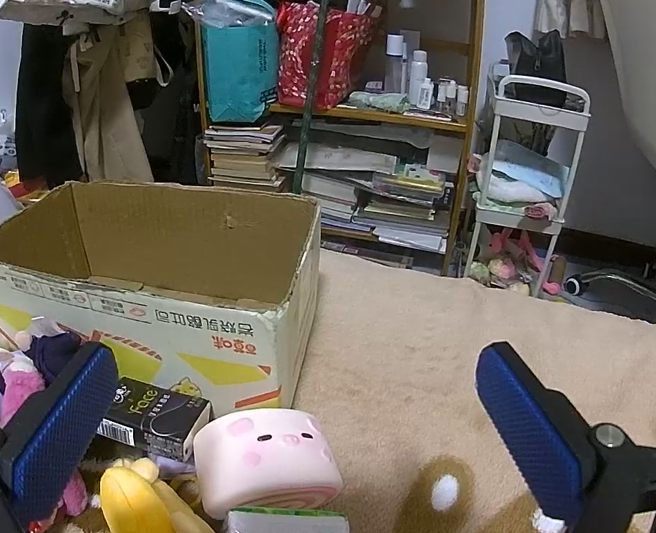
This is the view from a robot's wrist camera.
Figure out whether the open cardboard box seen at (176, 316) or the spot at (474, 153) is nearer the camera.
the open cardboard box seen at (176, 316)
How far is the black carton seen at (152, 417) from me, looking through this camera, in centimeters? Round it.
23 cm
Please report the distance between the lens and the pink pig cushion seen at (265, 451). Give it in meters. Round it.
0.21 m
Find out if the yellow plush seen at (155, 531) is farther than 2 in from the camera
yes
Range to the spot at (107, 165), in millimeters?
1059 mm
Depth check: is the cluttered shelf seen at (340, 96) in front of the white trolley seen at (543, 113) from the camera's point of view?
no
